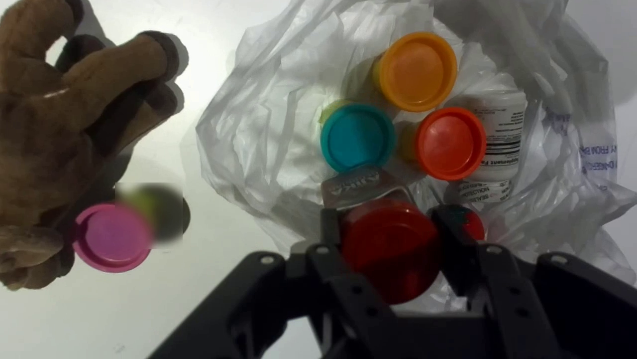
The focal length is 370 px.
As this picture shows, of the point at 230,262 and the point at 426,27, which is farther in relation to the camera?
the point at 230,262

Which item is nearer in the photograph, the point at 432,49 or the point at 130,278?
the point at 432,49

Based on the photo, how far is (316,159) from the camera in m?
0.298

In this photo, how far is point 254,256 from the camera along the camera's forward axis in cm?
11.9

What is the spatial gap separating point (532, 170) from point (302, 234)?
20.9cm

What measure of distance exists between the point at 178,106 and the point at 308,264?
0.697 ft

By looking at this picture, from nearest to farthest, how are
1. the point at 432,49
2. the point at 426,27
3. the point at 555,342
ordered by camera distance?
the point at 555,342 → the point at 432,49 → the point at 426,27

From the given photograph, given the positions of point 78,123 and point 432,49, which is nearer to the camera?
point 78,123

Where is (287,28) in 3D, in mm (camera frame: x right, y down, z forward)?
(-21, -99, 236)

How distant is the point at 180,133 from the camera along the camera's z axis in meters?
0.289

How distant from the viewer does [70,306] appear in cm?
31.8

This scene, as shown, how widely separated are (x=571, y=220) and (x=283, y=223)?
0.748 feet

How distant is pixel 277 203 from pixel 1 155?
6.37 inches

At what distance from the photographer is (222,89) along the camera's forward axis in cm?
23.2

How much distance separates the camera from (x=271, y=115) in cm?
25.8

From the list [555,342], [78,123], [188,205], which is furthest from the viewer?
[188,205]

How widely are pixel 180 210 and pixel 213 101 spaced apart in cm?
11.7

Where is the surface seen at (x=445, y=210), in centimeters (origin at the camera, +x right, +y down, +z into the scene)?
(5.5, 1.2, 16.0)

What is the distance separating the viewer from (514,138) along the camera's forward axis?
10.81 inches

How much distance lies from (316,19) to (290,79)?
1.68 inches

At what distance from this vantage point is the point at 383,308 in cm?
8.9

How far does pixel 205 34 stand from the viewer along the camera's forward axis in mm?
270

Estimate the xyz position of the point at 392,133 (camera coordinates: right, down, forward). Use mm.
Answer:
(50, -34, 251)
